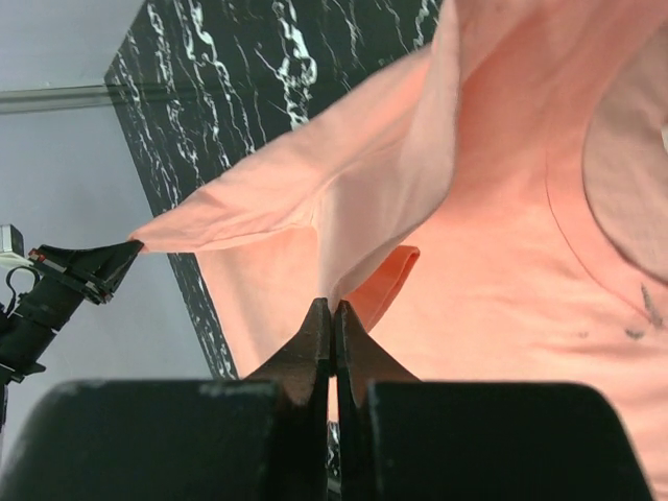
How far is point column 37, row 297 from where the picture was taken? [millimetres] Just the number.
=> 510
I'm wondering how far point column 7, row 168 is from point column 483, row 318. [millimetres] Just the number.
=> 780
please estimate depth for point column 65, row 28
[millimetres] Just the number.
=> 549
